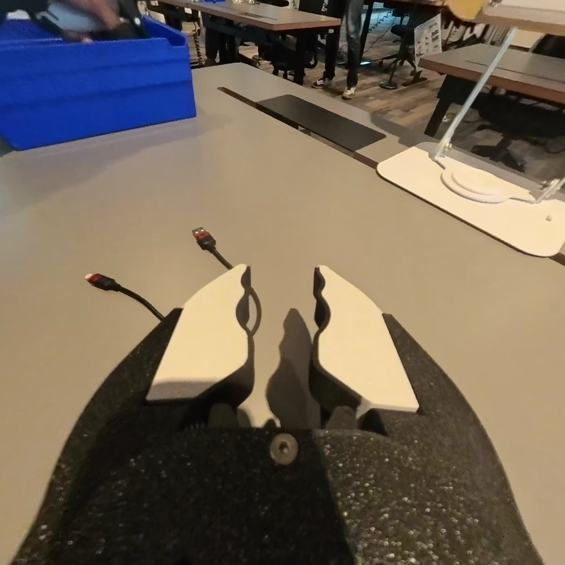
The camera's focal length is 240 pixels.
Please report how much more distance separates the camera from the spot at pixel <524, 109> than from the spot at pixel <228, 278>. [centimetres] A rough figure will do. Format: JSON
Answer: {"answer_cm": 106}
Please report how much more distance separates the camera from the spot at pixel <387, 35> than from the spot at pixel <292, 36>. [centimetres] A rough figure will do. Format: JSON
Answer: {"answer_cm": 261}
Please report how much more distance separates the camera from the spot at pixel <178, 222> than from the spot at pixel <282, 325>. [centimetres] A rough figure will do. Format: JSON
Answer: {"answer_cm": 7}
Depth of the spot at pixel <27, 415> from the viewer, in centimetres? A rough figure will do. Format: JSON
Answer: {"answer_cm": 15}
